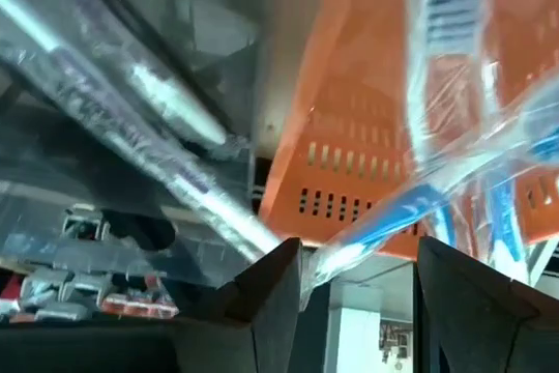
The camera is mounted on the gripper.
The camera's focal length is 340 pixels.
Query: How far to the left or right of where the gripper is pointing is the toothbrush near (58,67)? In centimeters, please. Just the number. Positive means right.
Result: -8.7
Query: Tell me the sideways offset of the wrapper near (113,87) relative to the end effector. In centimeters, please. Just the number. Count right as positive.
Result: -7.5
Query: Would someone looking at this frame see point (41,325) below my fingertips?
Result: yes
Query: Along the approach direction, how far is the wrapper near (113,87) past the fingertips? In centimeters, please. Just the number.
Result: 0.9
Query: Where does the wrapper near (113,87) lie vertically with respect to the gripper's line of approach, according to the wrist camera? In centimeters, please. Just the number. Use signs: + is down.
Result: -5.0
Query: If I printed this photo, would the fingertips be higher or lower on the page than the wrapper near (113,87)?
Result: lower
